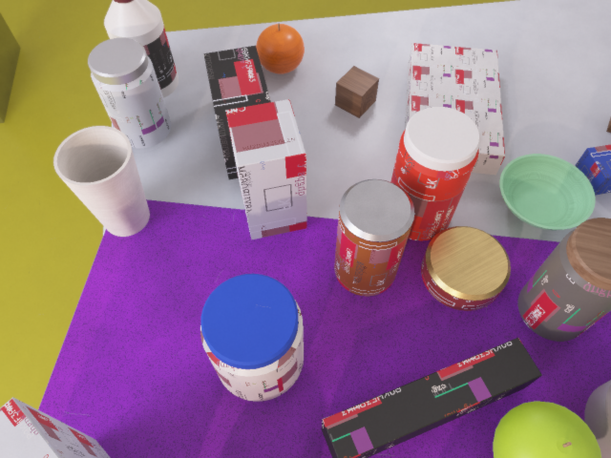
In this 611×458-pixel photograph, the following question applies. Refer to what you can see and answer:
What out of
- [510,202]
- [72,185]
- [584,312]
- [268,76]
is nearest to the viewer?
[584,312]

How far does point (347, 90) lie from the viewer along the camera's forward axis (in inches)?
25.80

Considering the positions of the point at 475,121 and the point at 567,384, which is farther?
the point at 475,121

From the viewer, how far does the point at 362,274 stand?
506 mm

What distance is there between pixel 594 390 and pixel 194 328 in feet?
1.277

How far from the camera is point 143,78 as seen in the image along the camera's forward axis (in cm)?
57.6

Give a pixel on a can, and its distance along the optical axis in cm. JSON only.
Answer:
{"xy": [371, 236], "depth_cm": 44.9}

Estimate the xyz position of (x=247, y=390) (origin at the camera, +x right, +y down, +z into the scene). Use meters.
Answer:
(-0.050, 0.140, 0.460)

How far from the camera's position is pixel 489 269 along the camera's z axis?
1.731 ft

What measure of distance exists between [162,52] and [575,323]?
54.7cm

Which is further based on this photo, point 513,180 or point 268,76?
point 268,76

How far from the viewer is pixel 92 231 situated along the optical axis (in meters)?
1.423

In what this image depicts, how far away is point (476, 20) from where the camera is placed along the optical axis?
2.555ft

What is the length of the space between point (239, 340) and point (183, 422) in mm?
131

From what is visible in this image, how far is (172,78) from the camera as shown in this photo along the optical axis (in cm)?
69.3

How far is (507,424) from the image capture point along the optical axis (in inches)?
17.11

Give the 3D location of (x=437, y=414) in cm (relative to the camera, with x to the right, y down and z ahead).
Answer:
(11.1, 15.6, 44.5)

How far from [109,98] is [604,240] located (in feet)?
1.662
